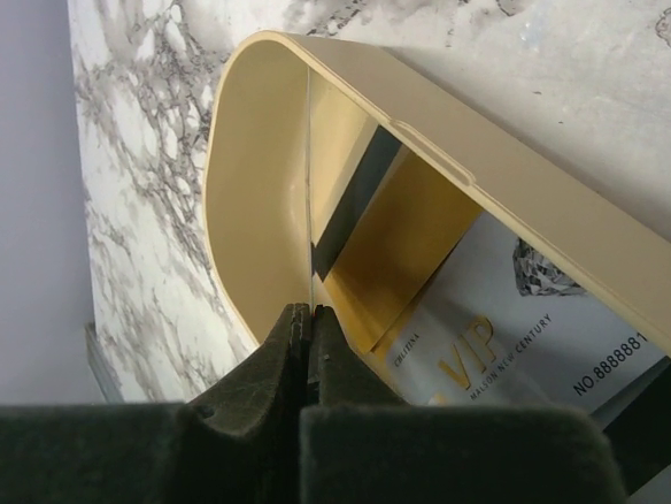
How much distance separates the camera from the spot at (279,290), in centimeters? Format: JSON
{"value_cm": 20}
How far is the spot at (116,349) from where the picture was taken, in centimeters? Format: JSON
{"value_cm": 59}
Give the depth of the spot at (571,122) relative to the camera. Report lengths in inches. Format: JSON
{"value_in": 5}
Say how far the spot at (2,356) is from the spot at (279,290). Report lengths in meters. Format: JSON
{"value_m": 0.65}
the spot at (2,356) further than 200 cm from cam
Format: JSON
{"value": false}
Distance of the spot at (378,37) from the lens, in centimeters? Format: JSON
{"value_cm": 17}
